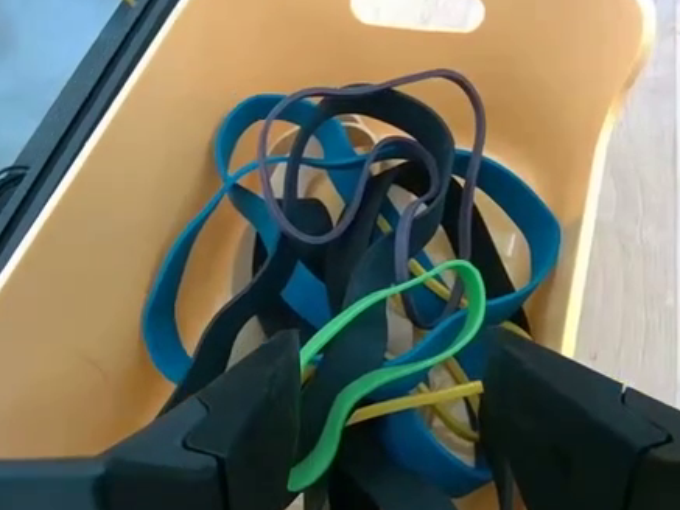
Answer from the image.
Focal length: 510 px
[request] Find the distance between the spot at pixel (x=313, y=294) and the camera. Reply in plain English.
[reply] The estimated depth of the spot at pixel (x=313, y=294) from the camera is 159 mm.
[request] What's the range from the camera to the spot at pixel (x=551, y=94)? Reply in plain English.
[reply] The photo places the spot at pixel (x=551, y=94) at a depth of 172 mm.
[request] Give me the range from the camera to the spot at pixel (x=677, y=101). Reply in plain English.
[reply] The camera sees the spot at pixel (x=677, y=101) at a depth of 208 mm.
